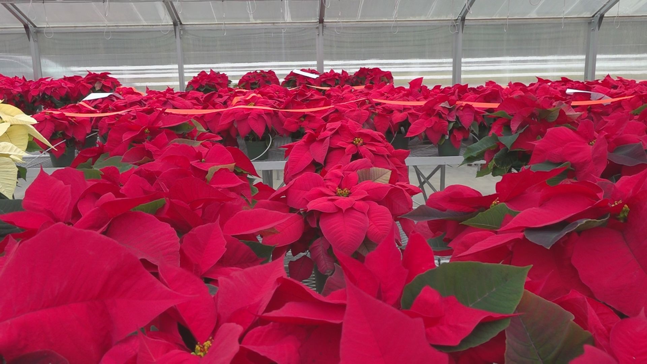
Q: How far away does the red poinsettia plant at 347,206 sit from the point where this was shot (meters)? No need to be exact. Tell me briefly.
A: From where the picture was taken, the red poinsettia plant at 347,206 is about 1.5m away.
